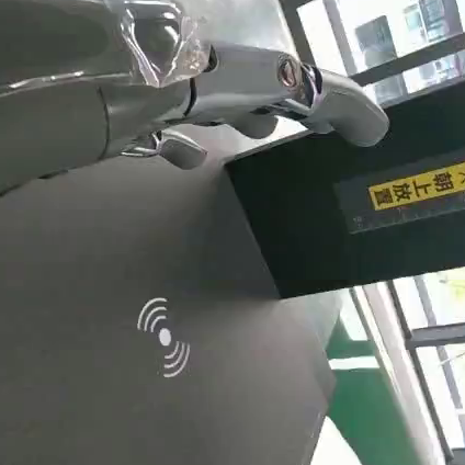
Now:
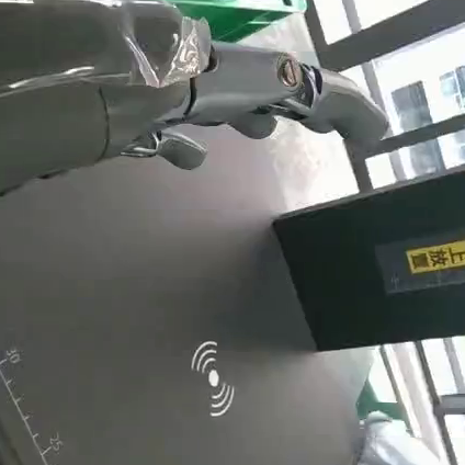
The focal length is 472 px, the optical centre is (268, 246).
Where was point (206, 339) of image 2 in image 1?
[154, 296]
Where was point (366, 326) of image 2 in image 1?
[331, 269]
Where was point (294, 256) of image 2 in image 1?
[250, 199]
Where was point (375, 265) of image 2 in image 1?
[336, 205]
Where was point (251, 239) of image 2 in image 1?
[201, 184]
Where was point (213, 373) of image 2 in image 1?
[164, 332]
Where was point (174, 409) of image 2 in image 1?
[121, 375]
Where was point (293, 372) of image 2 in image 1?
[256, 322]
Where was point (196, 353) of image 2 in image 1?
[143, 312]
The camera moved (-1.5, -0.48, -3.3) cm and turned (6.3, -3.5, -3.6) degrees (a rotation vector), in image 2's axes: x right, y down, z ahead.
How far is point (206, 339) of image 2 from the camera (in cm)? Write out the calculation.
Same point in image 1: (154, 296)
Lens distortion: small
Without the rotation = (154, 296) rotated by (-6.3, 3.5, 3.6) degrees = (178, 342)
Shift in x = 178 - 206 = -28 px
Pixels from centre = 178 - 268 = -90 px
Depth = (focal length * move right - pixels from centre * move ahead) / shift = (472 * (-1.5) - (-90) * (-3.3)) / (-28) = (-708 - 297) / (-28) = -1005 / (-28) = 35.9 cm
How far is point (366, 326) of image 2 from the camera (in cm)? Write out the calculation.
Same point in image 1: (331, 269)
Lens distortion: small
Without the rotation = (331, 269) rotated by (-6.3, 3.5, 3.6) degrees = (358, 327)
Shift in x = 358 - 366 = -8 px, too small to triangulate
Depth ~ 46.8 cm
